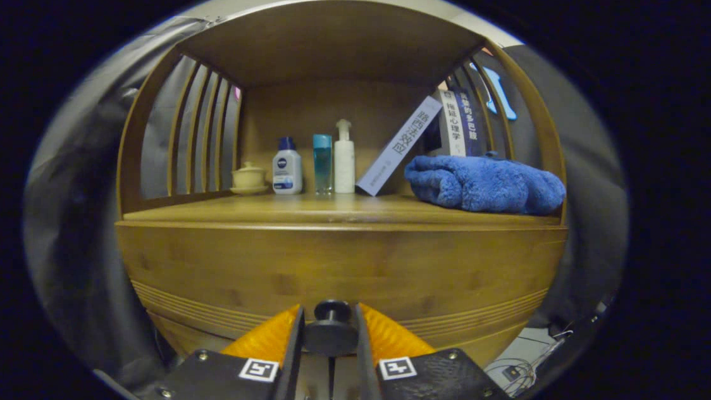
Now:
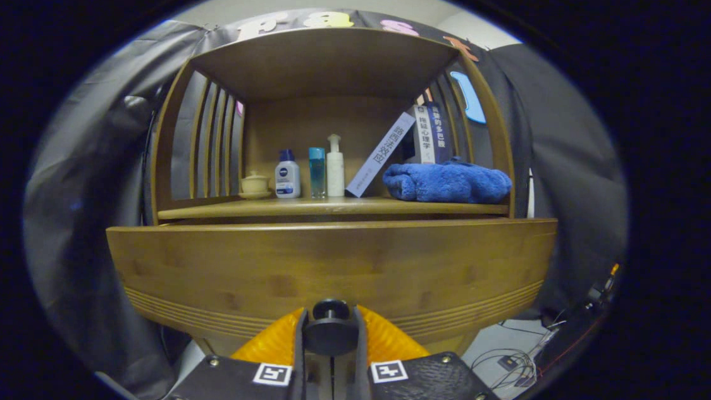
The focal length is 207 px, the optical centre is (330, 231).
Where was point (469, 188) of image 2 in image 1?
[526, 195]
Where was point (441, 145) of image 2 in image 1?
[473, 137]
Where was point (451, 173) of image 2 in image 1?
[507, 172]
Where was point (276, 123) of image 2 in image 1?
[277, 109]
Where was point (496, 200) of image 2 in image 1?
[550, 212]
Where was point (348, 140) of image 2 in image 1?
[360, 129]
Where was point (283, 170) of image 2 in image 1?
[282, 161]
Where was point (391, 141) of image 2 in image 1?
[415, 128]
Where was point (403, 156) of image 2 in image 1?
[424, 147]
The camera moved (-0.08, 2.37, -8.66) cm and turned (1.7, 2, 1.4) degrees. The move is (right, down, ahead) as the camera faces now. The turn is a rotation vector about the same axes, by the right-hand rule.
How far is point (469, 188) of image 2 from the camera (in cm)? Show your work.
In image 1: (526, 195)
Lens distortion: too large to triangulate
Depth by eye ≈ 21.8 cm
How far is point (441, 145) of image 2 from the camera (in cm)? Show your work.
In image 1: (473, 137)
Lens distortion: too large to triangulate
Depth by eye ≈ 37.1 cm
